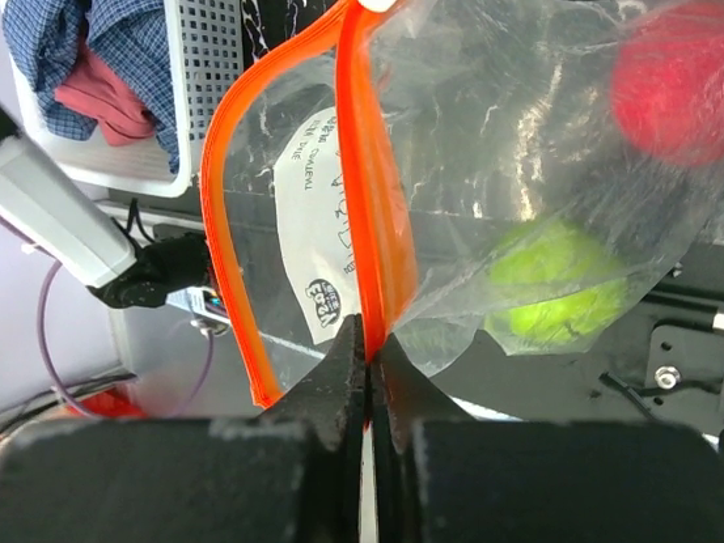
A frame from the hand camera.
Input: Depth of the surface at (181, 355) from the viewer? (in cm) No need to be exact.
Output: ~76 cm
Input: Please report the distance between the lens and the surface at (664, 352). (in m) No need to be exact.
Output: ~0.33 m
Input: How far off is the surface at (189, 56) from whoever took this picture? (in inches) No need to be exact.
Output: ~17 in
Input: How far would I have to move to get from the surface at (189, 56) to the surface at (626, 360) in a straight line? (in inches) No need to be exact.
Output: ~16 in
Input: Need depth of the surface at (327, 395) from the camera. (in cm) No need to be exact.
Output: ~9 cm
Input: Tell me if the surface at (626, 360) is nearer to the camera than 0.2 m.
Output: no
